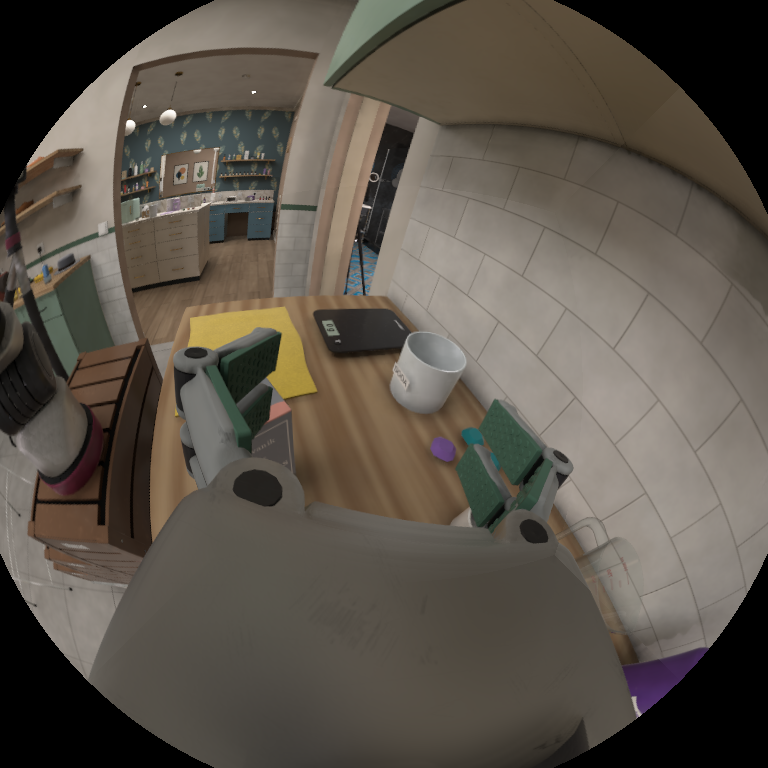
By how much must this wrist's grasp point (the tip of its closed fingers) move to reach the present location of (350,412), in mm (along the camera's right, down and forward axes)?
(-51, 32, 274)

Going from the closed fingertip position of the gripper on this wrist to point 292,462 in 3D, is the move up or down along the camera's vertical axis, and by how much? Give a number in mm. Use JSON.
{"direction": "down", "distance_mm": 61}

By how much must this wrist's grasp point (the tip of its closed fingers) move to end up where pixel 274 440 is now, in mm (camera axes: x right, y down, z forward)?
(-81, 30, 49)

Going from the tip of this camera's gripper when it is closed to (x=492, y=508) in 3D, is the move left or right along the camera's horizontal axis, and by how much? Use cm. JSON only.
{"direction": "right", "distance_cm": 5.2}

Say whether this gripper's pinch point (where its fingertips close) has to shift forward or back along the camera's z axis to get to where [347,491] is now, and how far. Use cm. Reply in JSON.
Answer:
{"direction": "forward", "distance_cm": 17.7}

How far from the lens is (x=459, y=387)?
0.523 m

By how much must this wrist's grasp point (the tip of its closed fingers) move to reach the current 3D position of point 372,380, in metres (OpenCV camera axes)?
(-0.019, -0.020, 0.342)

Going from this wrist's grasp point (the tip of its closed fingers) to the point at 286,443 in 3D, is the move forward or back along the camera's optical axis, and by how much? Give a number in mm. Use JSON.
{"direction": "forward", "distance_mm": 65}

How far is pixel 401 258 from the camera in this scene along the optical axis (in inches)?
26.50

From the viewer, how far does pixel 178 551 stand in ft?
0.060

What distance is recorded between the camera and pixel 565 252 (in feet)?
0.936

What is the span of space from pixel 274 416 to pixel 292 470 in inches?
3.73

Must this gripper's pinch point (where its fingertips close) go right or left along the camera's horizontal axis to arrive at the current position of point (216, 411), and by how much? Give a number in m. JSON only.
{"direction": "left", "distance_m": 0.035}

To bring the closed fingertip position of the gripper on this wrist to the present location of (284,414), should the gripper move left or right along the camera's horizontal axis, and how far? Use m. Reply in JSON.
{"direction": "left", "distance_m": 0.068}

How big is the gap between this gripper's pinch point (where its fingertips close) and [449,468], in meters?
0.288

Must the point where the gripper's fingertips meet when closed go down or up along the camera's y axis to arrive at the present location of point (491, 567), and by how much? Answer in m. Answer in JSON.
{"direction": "down", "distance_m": 0.016}

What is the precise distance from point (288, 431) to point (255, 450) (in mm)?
31

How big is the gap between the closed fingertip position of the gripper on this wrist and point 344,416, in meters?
0.275

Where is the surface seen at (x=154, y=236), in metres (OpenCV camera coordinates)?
(-2.537, -1.631, 1.617)

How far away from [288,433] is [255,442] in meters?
0.031
